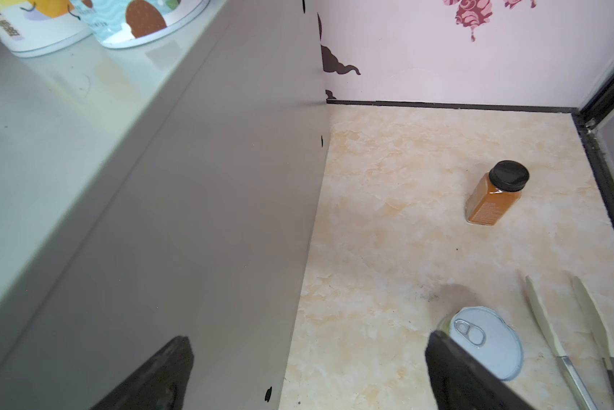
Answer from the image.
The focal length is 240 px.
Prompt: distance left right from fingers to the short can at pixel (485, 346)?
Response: Right 0.206 meters.

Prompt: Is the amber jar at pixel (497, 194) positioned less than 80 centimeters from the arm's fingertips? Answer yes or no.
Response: Yes.

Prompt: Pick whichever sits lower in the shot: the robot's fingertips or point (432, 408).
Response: Point (432, 408).

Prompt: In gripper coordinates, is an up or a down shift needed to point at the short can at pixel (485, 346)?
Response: Down.

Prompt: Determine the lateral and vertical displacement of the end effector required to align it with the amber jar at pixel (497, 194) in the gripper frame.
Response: Right 0.273 meters; down 0.054 meters.

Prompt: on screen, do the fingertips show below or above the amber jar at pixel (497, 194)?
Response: Below.

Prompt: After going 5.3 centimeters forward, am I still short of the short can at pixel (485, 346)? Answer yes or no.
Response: Yes.

